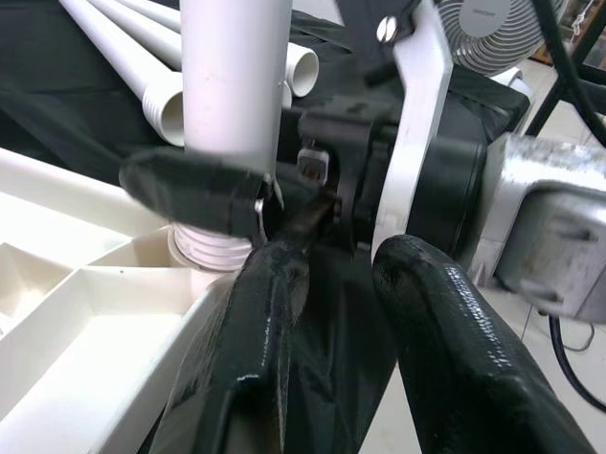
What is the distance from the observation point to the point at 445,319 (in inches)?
2.51

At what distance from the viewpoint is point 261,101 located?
0.11 meters

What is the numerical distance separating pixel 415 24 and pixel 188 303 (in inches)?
4.51

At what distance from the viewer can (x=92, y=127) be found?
10.12 inches

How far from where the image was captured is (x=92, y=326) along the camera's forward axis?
0.469 feet

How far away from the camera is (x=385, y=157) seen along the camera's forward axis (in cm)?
11.4

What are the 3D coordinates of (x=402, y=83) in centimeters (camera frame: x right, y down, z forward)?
(2.7, -3.9, 10.6)

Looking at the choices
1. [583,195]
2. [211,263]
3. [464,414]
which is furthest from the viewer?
[211,263]

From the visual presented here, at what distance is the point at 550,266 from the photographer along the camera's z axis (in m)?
0.10

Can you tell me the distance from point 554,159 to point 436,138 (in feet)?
0.10

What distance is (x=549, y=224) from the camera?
0.10m

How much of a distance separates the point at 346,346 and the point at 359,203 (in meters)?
0.08

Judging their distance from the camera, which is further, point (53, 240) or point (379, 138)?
point (53, 240)

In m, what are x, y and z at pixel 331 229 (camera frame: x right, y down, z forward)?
(0.010, 0.001, 0.129)

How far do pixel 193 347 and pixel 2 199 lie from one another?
0.19 m

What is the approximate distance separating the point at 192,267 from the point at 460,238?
0.09 meters

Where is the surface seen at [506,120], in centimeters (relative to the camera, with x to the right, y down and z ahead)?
(22.1, -11.6, 42.0)

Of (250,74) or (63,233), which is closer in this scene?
(250,74)

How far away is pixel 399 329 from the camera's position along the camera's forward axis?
84mm

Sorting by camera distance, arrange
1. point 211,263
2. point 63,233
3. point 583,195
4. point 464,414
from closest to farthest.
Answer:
point 464,414, point 583,195, point 211,263, point 63,233

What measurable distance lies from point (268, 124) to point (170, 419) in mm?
83

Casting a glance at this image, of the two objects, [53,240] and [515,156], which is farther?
[53,240]

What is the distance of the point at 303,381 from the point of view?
0.16 m
